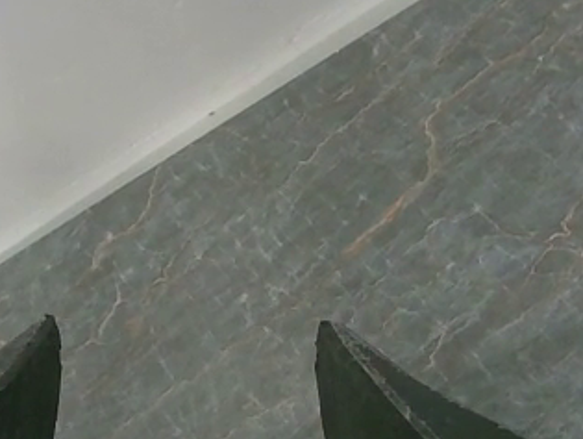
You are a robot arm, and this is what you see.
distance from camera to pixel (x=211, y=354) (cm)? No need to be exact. I'd say 51 cm.
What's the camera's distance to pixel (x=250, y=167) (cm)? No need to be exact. 57 cm, roughly.
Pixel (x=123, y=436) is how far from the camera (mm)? Close to 520 mm.
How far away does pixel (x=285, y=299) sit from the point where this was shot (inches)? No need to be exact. Roughly 20 in.
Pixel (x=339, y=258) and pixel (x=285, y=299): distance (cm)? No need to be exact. Straight line: 5 cm.
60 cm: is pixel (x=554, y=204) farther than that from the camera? no
